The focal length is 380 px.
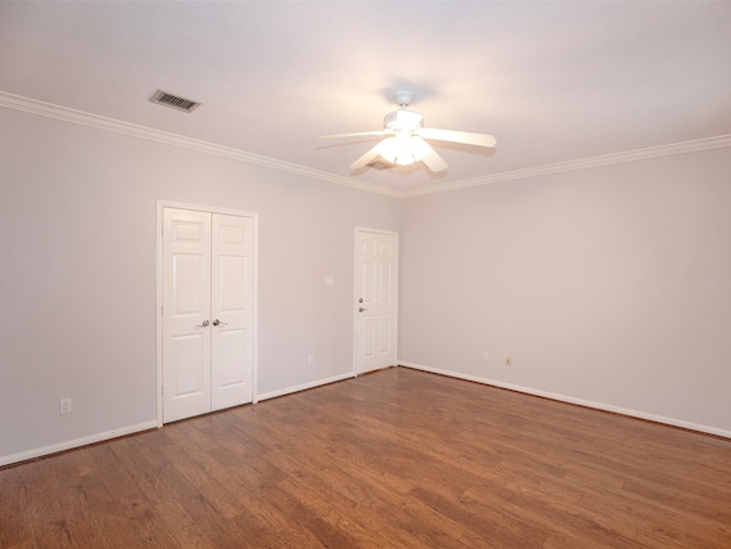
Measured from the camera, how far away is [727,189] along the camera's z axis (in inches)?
137

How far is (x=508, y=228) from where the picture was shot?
4.91 m

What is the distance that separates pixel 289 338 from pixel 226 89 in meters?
2.90

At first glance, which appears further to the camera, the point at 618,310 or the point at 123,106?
the point at 618,310

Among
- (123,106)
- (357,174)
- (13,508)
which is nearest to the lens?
(13,508)

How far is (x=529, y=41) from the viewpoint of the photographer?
2.08 m

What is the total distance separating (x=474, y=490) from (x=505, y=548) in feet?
1.81

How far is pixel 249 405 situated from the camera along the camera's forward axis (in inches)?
169

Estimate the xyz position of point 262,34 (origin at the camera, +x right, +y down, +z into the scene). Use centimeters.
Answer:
(-55, -130, 208)

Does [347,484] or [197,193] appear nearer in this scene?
[347,484]

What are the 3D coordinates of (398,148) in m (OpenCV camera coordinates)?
(0.24, -0.91, 2.76)

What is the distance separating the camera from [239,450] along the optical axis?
3238 millimetres

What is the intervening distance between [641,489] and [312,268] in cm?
383

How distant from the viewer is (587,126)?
3.27m

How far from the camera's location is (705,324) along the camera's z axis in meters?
3.58

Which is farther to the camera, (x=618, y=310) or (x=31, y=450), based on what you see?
(x=618, y=310)

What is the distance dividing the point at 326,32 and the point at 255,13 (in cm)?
37

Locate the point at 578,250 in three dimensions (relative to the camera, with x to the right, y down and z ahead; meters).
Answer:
(2.44, -0.28, 4.34)

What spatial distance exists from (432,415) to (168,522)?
2527mm

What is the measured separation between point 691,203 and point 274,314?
448cm

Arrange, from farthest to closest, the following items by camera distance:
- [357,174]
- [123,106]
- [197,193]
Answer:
1. [357,174]
2. [197,193]
3. [123,106]

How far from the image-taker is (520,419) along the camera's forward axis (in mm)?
3919

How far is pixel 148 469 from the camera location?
2914mm
